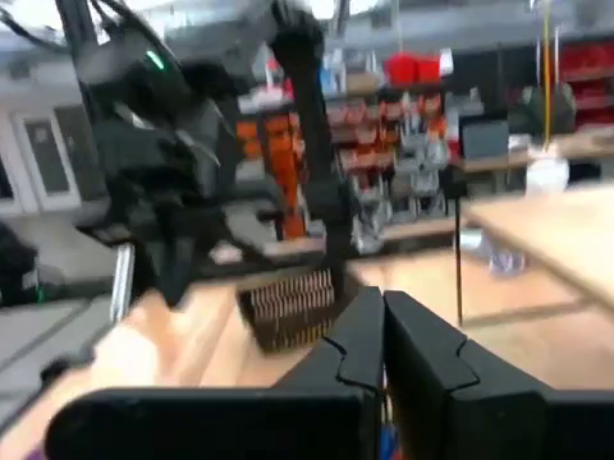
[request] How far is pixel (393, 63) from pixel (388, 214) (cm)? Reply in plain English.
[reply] As the crow flies, pixel (393, 63) to pixel (388, 214) is 79.6 cm.
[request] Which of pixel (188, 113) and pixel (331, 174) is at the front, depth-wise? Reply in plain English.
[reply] In the comparison between pixel (188, 113) and pixel (331, 174), the closer to the camera is pixel (188, 113).
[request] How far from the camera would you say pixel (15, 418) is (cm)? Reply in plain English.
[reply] Relative to the camera, pixel (15, 418) sits at a depth of 45.4 cm.
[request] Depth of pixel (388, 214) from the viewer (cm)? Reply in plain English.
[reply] From where the picture was taken, pixel (388, 214) is about 230.3 cm away.
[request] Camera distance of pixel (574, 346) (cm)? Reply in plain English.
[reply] The depth of pixel (574, 346) is 40.0 cm.
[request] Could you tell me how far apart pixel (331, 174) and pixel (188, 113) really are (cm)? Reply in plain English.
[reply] A straight line from pixel (331, 174) to pixel (188, 113) would be 35.6 cm long.
